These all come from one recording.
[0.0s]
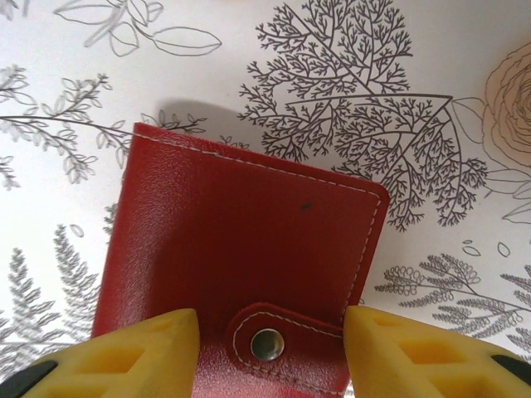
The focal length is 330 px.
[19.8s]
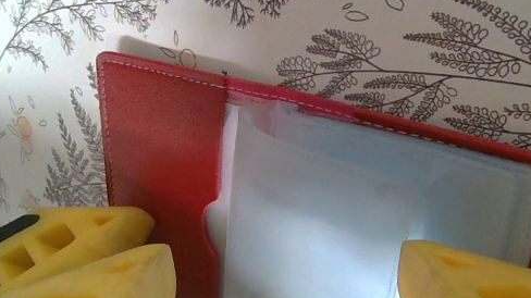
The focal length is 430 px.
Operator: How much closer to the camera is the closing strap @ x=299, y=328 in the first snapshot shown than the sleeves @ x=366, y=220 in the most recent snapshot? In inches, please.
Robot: 0.8 in
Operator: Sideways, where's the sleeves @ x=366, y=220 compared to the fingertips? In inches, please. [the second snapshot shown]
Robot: right by 0.8 in
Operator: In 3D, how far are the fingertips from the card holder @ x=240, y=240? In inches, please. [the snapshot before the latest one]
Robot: 1.0 in
